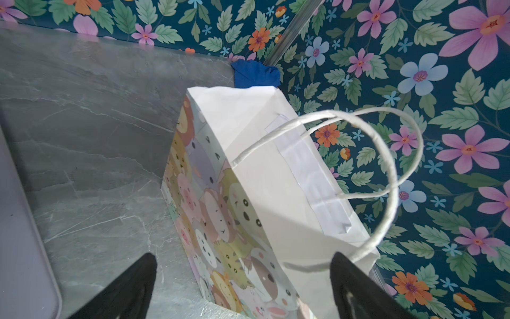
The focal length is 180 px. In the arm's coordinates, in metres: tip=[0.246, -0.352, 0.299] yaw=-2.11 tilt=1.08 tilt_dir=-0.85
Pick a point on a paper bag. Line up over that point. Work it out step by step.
Paper bag: pixel (231, 231)
Spot straight below the gripper: (160, 271)
Gap right in the picture ≈ 0.025 m
Gap up in the picture ≈ 0.029 m
Picture right, in the arm's axes = (cos(yaw), sin(yaw)) = (cos(-2.11), sin(-2.11)) = (-0.513, -0.858)
Picture up, in the arm's axes = (-sin(yaw), cos(yaw)) = (0.858, -0.513)
Move = gap right × picture right + gap up × picture up = 0.025 × (-0.513, -0.858) + 0.029 × (0.858, -0.513) = (0.012, -0.036) m
New position = tip + move = (0.246, -0.352) + (0.012, -0.036) = (0.258, -0.388) m
Length of the move = √(0.012² + (-0.036)²) = 0.038 m
Already lined up (within 0.02 m)? 0.038 ≥ 0.02, so no
